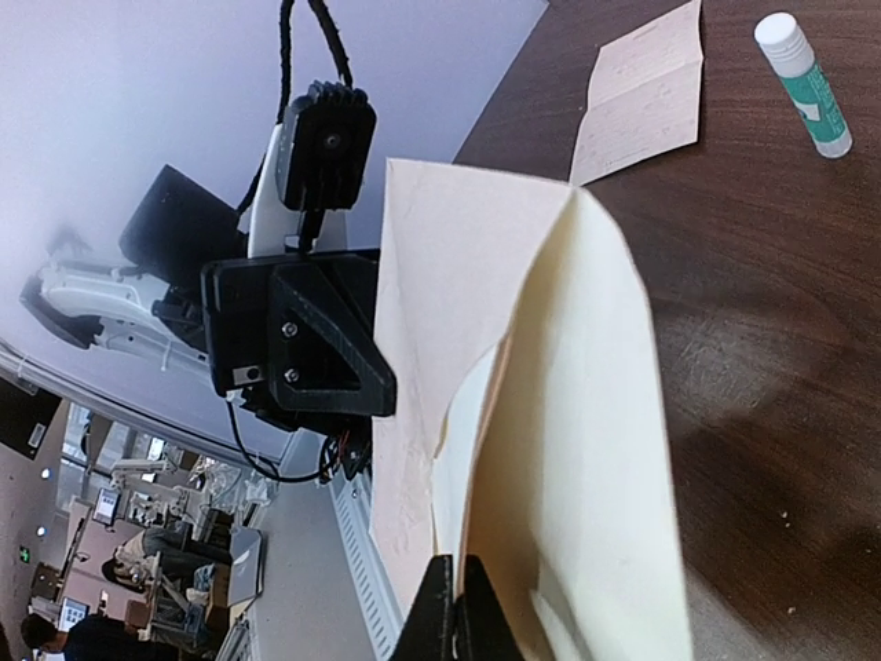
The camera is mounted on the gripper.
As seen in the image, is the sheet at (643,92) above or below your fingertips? above
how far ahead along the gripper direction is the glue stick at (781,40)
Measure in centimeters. about 12.3 centimeters
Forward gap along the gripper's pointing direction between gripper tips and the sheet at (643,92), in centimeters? about 34.7 centimeters
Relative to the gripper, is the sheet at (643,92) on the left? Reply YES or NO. NO
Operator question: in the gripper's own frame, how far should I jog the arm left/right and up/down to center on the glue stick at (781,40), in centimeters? 14.9 centimeters to the right; 14.8 centimeters up
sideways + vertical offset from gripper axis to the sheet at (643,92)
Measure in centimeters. 17.2 centimeters to the right; 13.6 centimeters up
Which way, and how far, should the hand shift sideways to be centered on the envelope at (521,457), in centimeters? 1.2 centimeters to the right
